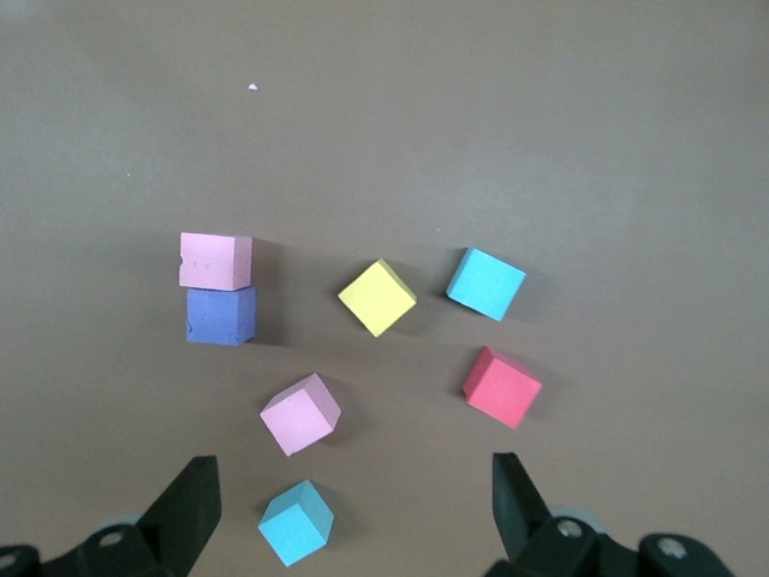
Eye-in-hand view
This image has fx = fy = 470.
**Question:** My fingers vs the pink block at (x=303, y=414): how far apart, left to right?
A: 8.0 centimetres left B: 8.0 centimetres right
**Answer:** A

**Question:** find the forward offset of the pink block at (x=303, y=414) from the fingertips along the tool axis
A: 18.7 centimetres B: 34.6 centimetres
**Answer:** B

**Question:** Operator here: in the gripper camera, should I jog up or down to aim at the pink cube at (x=214, y=261)?
A: up B: down
**Answer:** A

